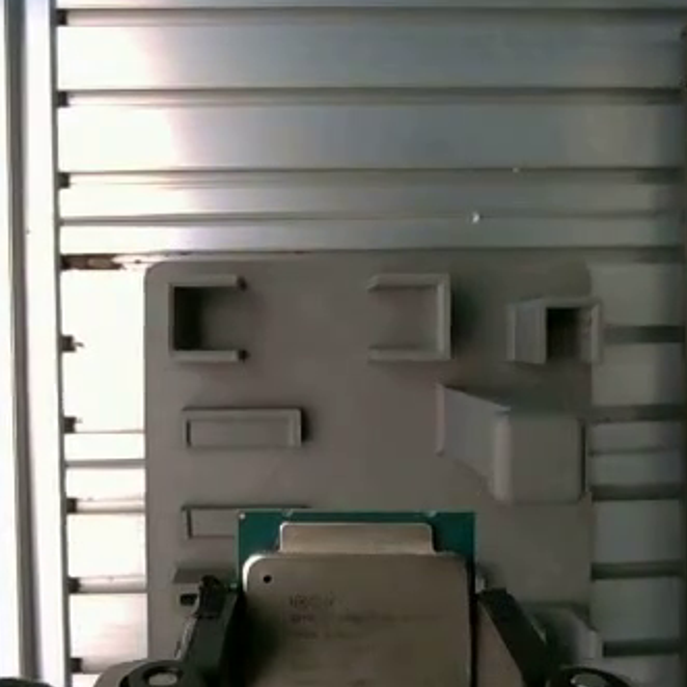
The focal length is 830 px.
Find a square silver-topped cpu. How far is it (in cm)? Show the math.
Position in the image: (360, 669)
Opposite edges: (253, 648), (471, 651)
Size in the image = √((471 − 253)² + (651 − 648)²) = 218 px
Real size ≈ 3.9 cm
Depth = focal length × real size / size in the image = 830 × 3.9 / 218 = 14.8 cm
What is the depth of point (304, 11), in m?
0.397
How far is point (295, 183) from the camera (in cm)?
40.0
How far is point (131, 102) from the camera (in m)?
0.398
